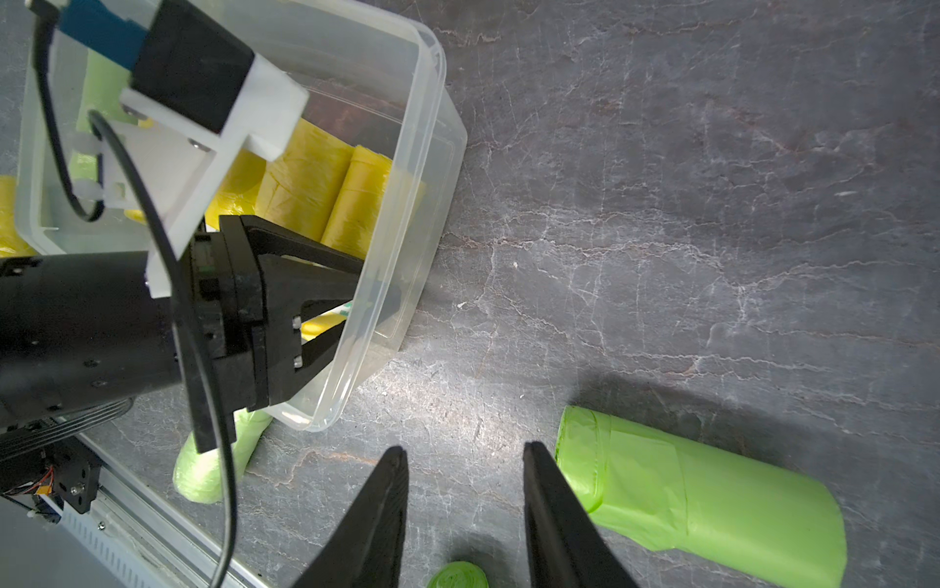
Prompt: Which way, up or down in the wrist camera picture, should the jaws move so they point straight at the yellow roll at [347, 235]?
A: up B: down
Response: A

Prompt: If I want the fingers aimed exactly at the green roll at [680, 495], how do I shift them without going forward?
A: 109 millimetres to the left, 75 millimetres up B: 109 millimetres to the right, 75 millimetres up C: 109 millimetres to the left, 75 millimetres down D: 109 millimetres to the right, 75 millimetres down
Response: D

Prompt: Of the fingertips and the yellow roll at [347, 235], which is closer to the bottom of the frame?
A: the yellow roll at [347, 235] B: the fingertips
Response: B

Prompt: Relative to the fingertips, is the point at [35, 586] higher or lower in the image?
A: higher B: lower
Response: B

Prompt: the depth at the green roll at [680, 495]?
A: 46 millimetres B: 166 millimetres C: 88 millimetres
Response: B

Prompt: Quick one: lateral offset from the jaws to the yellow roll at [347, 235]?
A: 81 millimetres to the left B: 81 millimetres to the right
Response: A

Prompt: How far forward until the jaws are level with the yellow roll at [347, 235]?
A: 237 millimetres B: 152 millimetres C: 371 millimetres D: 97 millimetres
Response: B

